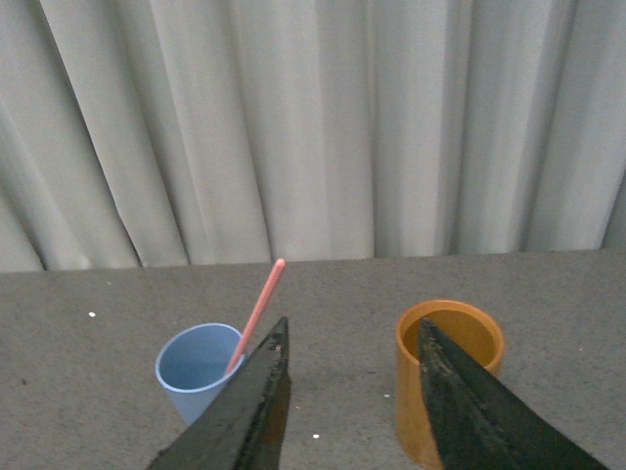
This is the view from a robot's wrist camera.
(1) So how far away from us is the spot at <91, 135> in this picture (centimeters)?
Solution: 53.5 centimeters
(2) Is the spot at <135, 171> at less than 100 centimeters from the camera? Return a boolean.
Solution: true
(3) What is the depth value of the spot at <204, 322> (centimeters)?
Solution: 53.8 centimeters
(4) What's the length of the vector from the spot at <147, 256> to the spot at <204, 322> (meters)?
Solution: 0.196 meters
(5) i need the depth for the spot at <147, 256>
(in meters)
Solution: 0.656 meters
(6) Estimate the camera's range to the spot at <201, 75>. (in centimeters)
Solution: 49.2 centimeters
